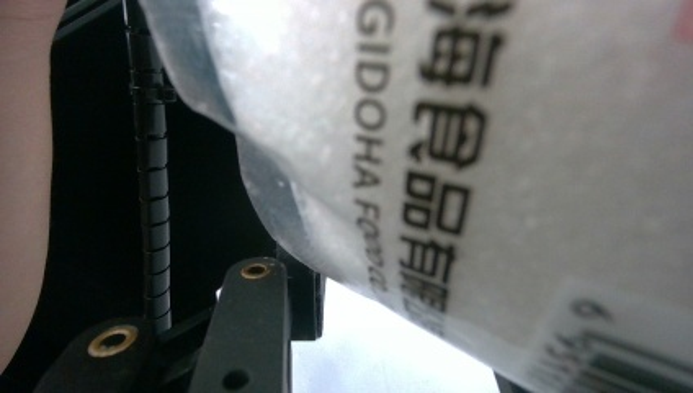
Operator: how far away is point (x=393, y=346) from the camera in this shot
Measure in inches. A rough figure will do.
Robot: The depth is 10 inches.
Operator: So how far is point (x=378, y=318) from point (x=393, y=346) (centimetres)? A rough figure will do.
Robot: Just about 3 centimetres.
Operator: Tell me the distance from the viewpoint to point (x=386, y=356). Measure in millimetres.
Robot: Maybe 253 millimetres.
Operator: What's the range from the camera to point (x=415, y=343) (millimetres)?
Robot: The camera is 250 millimetres from point (x=415, y=343).
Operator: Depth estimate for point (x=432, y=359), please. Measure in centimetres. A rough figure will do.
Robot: Somewhere near 24 centimetres.
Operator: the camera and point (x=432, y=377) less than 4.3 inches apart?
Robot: nope
